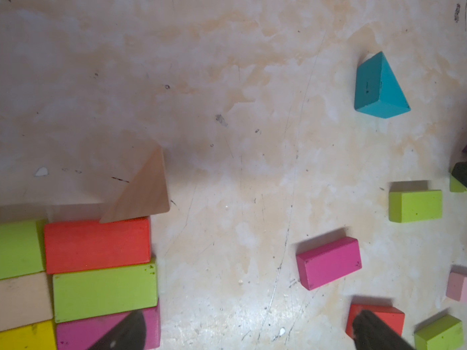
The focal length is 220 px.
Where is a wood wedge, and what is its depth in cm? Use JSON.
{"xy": [143, 189], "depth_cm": 14.1}
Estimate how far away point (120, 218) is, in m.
0.138
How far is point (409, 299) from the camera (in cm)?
25.7
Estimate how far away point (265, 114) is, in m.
0.195
